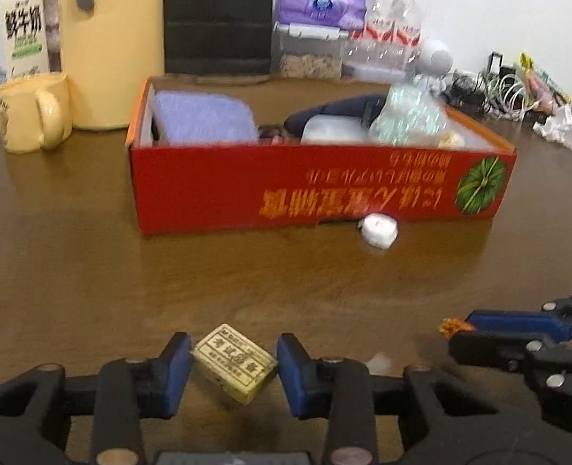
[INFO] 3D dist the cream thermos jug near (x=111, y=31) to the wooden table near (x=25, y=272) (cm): 31.6
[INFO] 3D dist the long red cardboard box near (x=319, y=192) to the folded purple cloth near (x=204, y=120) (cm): 13.1
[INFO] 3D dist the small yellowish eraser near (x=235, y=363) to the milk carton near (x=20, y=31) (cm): 55.3
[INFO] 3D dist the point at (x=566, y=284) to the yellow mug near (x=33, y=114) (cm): 56.3
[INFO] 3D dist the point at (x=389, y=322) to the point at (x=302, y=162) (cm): 11.9
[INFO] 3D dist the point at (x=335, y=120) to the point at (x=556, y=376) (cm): 27.0
